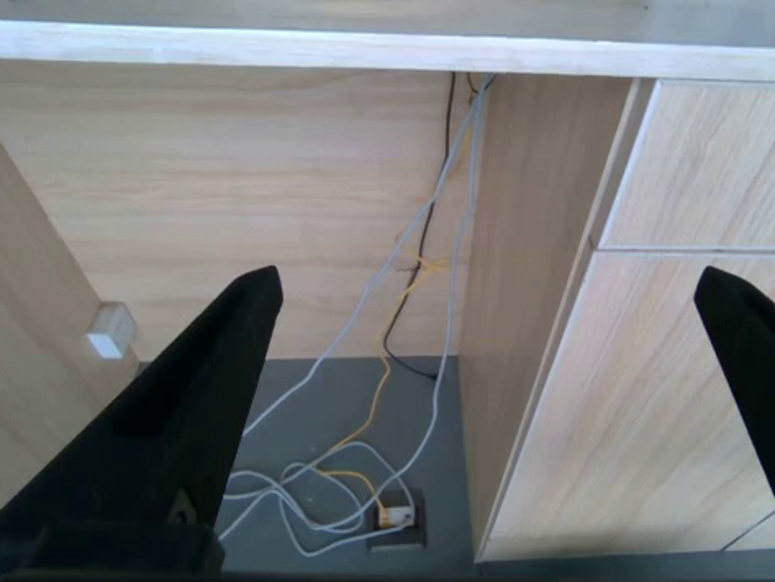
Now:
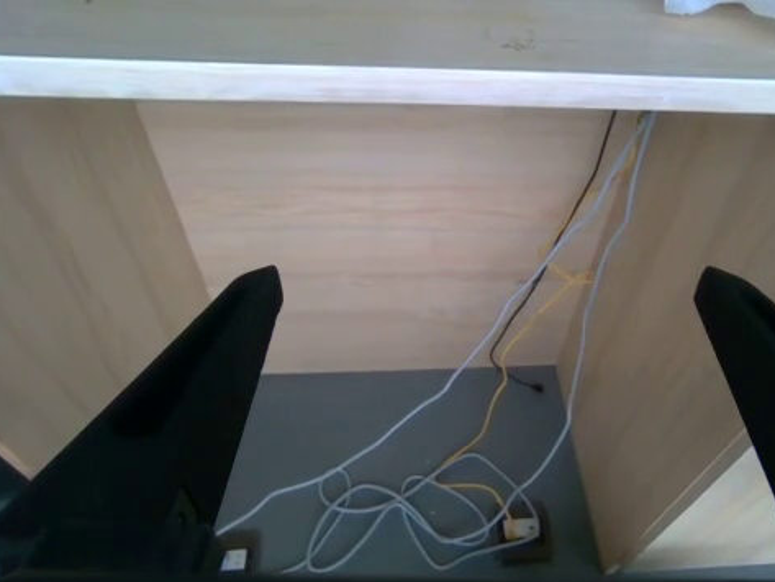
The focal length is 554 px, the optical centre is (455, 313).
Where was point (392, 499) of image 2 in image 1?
[269, 485]
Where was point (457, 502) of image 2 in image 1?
[336, 489]
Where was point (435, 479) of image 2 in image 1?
[316, 466]
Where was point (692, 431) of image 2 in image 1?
[506, 417]
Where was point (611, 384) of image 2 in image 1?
[477, 372]
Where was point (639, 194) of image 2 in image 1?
[484, 178]
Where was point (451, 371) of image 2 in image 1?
[349, 360]
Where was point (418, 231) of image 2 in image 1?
[283, 217]
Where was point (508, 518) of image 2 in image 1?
[380, 506]
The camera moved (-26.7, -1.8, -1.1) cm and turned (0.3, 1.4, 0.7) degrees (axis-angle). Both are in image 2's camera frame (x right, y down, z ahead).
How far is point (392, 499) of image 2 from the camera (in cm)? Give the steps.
Same point in image 1: (269, 485)
Lens distortion: small
Corrected for the turn = (269, 485) rotated by (-0.3, -1.4, -0.7) degrees = (256, 492)
Parallax in x = 256 - 392 = -136 px
Pixels from centre = 256 - 455 = -199 px
Depth = (focal length * move right - pixels from centre * move ahead) / parallax = (554 * (-26.7) - (-199) * (-1.1)) / (-136) = (-14791.8 - 218.9) / (-136) = -15010.7 / (-136) = 110.4 cm
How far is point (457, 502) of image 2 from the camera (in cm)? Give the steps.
Same point in image 1: (336, 489)
Lens distortion: small
Corrected for the turn = (336, 489) rotated by (-0.3, -1.4, -0.7) degrees = (324, 495)
Parallax in x = 324 - 457 = -133 px
Pixels from centre = 324 - 455 = -131 px
Depth = (focal length * move right - pixels from centre * move ahead) / parallax = (554 * (-26.7) - (-131) * (-1.1)) / (-133) = (-14791.8 - 144.1) / (-133) = -14935.9 / (-133) = 112.3 cm
